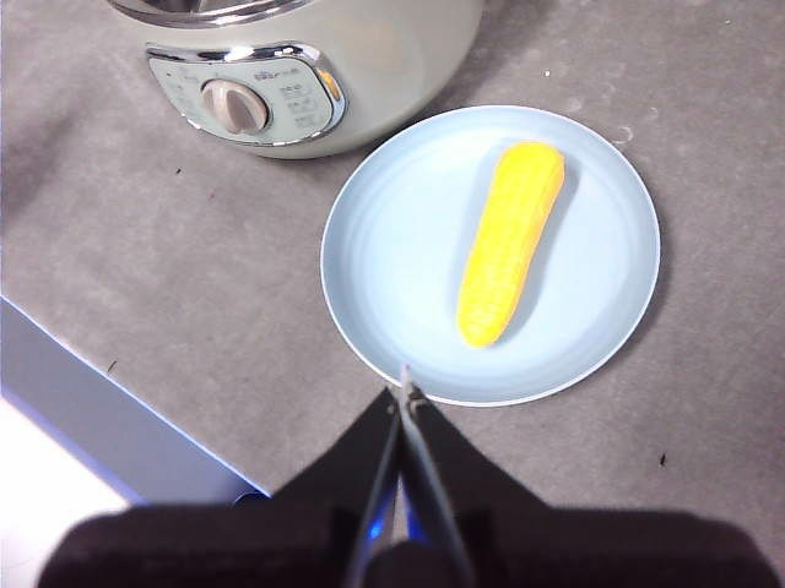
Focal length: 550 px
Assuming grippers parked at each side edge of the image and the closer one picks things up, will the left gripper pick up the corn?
no

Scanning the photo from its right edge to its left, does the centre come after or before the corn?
after

